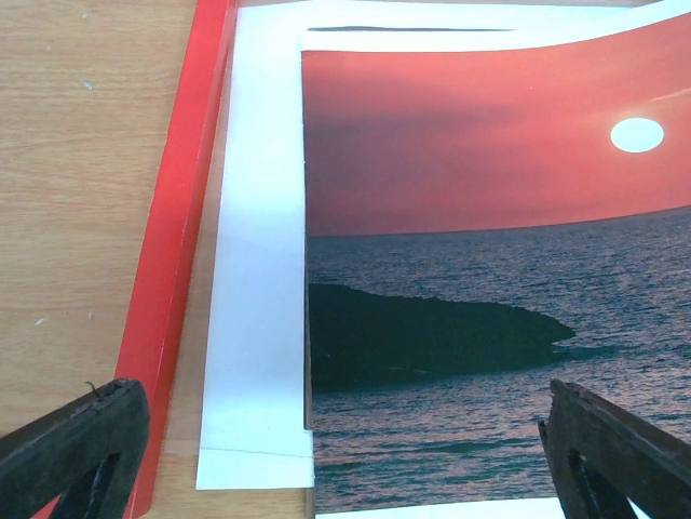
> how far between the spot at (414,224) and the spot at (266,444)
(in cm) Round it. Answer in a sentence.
The distance separating the spot at (414,224) and the spot at (266,444) is roughly 14 cm.
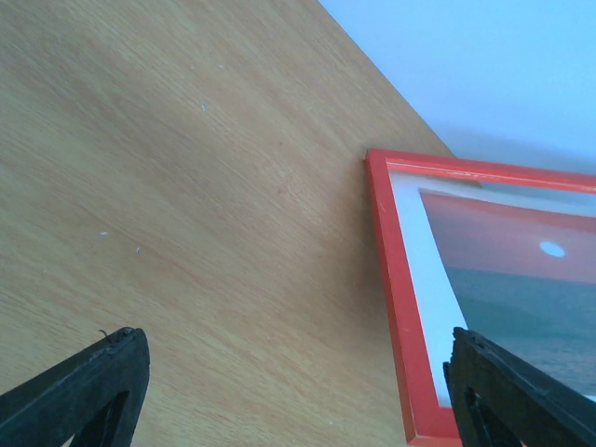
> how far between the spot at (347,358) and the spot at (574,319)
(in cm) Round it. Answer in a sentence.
The distance separating the spot at (347,358) and the spot at (574,319) is roughly 20 cm.
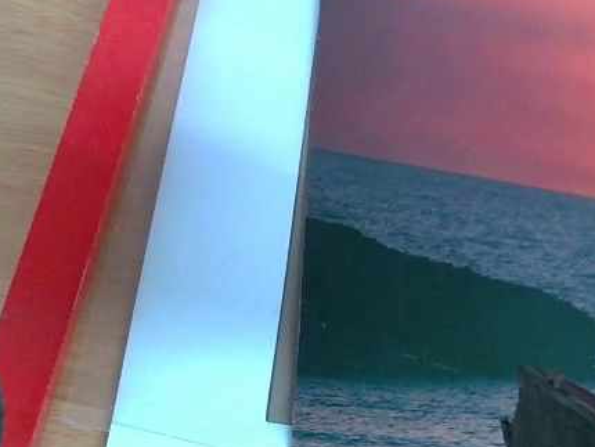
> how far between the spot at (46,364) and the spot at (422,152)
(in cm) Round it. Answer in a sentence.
The distance separating the spot at (46,364) and the spot at (422,152) is roughly 16 cm.
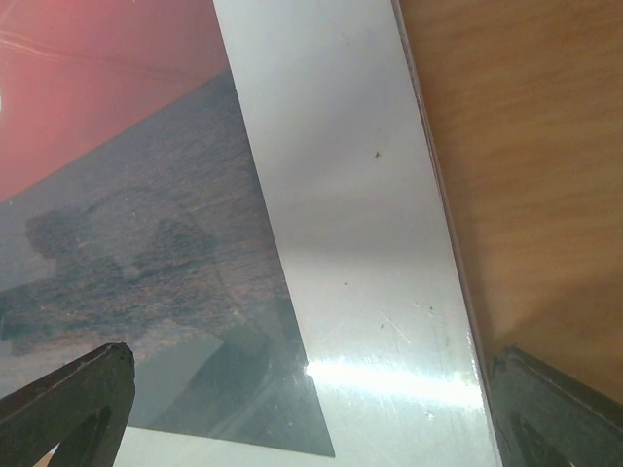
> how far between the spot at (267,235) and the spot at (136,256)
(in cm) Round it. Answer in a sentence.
The distance separating the spot at (267,235) and the spot at (136,256) is roughly 7 cm.
